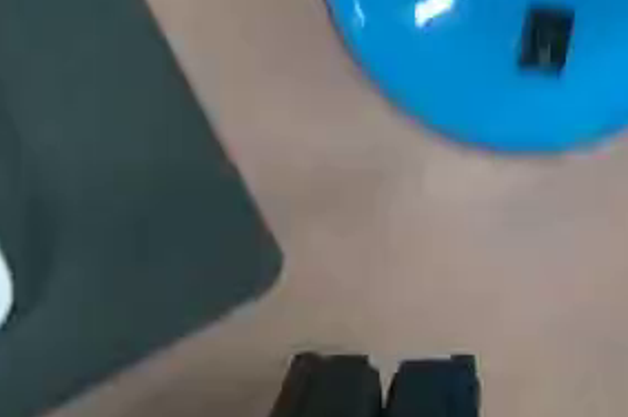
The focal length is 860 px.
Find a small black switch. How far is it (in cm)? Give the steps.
Position in the image: (544, 38)
Opposite edges: (540, 72), (552, 7)
Size in the image = sqrt((552 - 540)**2 + (72 - 7)**2) = 66 px
Actual size ~ 2.0 cm
Depth = focal length * actual size / size in the image = 860 * 2.0 / 66 = 26.1 cm
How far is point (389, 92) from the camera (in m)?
0.274
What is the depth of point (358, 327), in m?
0.277
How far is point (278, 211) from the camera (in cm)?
27.5
